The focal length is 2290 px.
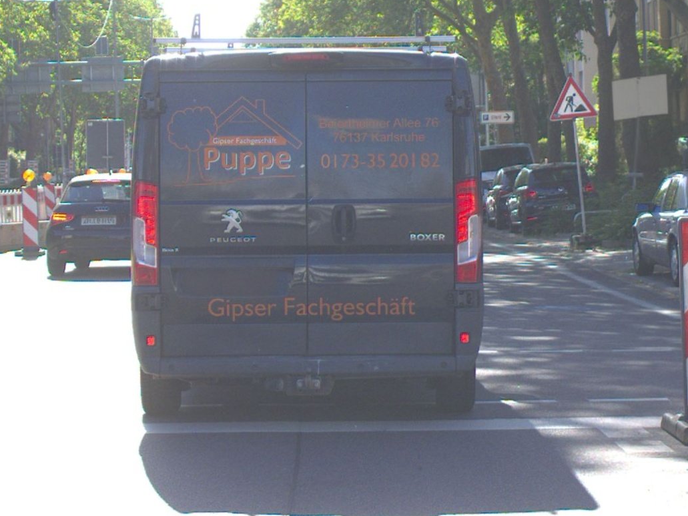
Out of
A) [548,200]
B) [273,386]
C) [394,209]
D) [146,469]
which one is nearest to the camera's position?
[146,469]

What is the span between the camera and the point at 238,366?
12.6m

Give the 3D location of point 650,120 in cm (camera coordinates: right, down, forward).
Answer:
(638, -284, 4755)

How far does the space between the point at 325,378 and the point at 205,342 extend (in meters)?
0.75

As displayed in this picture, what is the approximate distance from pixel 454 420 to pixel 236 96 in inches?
91.7

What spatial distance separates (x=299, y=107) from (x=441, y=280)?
1.23 m

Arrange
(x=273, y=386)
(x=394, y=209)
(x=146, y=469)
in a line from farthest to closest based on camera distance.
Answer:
(x=273, y=386)
(x=394, y=209)
(x=146, y=469)

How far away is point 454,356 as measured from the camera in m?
12.7

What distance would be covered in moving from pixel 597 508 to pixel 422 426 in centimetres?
315

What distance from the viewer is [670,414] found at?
1359 centimetres

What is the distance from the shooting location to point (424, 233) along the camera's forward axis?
12.6 metres

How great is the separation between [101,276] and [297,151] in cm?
1794

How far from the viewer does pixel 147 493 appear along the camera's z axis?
10542mm

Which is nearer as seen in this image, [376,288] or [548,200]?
[376,288]

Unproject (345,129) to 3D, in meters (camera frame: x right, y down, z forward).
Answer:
(0.01, -0.71, 12.62)

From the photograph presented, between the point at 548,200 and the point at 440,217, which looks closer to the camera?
the point at 440,217

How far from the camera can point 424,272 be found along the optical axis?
1262 centimetres

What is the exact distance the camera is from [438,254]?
12672 millimetres

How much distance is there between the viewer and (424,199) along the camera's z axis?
496 inches

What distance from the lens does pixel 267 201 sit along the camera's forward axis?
1258 cm

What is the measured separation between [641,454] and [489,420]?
1477 mm

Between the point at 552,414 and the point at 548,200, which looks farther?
the point at 548,200

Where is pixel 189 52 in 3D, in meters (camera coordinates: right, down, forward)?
(-0.85, -1.12, 12.55)
